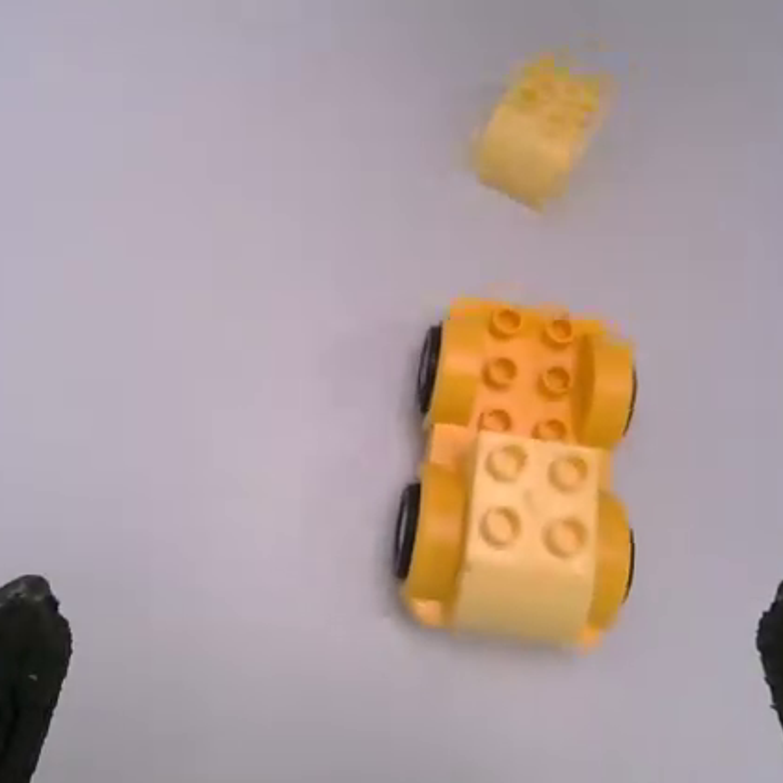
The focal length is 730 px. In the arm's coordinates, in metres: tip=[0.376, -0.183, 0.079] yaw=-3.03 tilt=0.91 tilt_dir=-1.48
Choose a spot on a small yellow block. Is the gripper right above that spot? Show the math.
Small yellow block: pixel (542, 127)
Where the gripper would land: (399, 664)
Offset right in the picture: about 0.049 m
Offset up in the picture: about 0.170 m
Picture right, in the arm's axes = (cos(yaw), sin(yaw)) = (cos(-3.03), sin(-3.03)) = (-0.994, -0.111)
Picture up, in the arm's axes = (-sin(yaw), cos(yaw)) = (0.111, -0.994)
Move = offset right * picture right + offset up * picture up = 0.049 * (-0.994, -0.111) + 0.170 * (0.111, -0.994) = (-0.030, -0.174) m
New position = tip + move = (0.376, -0.183) + (-0.030, -0.174) = (0.346, -0.357) m
Distance to move = sqrt((-0.030)^2 + (-0.174)^2) = 0.177 m
Lined up (within 0.02 m)? 0.177 >= 0.02, so no
